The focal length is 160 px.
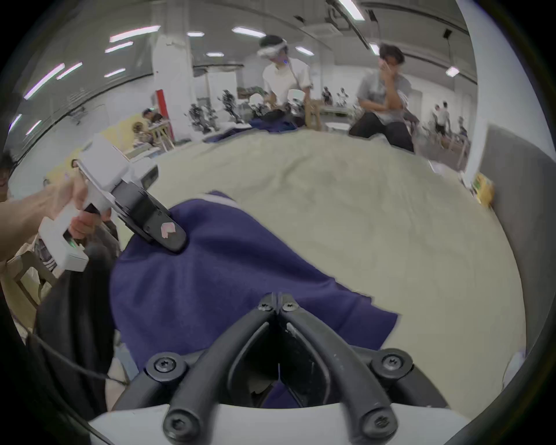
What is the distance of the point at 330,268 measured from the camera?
21.9 centimetres

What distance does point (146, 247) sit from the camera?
0.211 m

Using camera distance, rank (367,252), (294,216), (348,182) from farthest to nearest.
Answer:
(348,182)
(294,216)
(367,252)

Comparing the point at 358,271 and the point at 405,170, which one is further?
the point at 405,170

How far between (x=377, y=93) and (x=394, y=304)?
1483 millimetres

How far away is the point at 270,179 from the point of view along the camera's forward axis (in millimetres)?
418

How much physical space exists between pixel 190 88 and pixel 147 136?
1.890 meters

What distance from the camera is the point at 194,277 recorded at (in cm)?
17.9

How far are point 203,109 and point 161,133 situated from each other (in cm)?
115.9

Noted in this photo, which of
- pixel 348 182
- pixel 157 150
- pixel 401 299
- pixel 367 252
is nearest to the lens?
pixel 401 299

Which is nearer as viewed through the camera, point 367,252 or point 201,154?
point 367,252

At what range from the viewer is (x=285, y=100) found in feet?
3.851

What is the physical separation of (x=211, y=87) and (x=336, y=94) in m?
5.974

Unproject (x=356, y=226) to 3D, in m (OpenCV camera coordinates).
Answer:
(0.140, 0.007, 0.274)

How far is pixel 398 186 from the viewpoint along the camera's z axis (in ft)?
1.230

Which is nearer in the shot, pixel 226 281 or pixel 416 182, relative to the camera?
pixel 226 281

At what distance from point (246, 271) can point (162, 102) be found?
16.283 feet

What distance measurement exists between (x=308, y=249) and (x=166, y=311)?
0.215 m

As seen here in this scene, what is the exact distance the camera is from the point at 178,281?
0.178m

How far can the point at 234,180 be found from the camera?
1.412 ft

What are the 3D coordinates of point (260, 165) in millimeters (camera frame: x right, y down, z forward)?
(-56, -181, 496)

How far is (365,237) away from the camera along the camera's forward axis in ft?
0.831

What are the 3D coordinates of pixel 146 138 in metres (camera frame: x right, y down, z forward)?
(-2.732, -1.758, 2.385)
